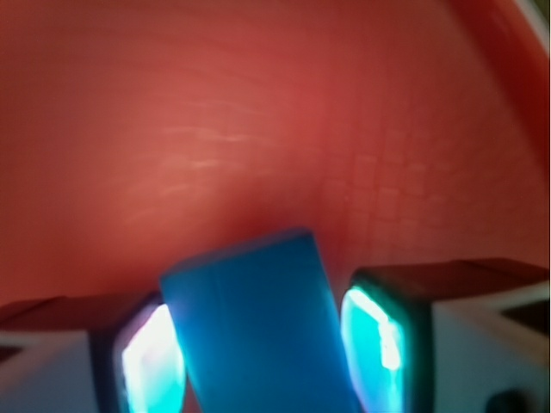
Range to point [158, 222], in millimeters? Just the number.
94

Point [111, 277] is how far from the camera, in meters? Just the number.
0.09

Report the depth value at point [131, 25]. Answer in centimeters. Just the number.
9

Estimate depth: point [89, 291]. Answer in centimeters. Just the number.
9

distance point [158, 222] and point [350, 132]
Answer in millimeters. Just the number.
72

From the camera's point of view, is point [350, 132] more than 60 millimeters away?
yep

